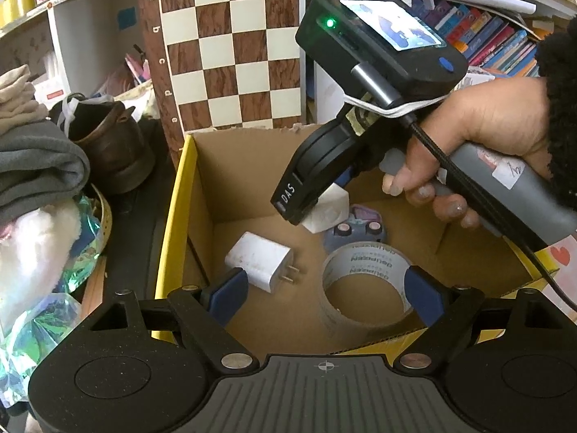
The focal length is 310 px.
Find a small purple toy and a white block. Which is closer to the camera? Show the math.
Small purple toy: at (360, 228), depth ≈ 27.8 cm
White block: at (329, 209), depth ≈ 24.2 cm
Depths: 24.2 < 27.8
Closer to the camera: white block
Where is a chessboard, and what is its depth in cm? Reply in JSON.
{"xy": [229, 50], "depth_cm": 24.2}
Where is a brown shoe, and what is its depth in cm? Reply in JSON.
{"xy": [110, 144], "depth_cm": 25.5}
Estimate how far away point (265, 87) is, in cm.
27.6
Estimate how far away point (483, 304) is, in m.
0.08
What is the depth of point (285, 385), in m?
0.05
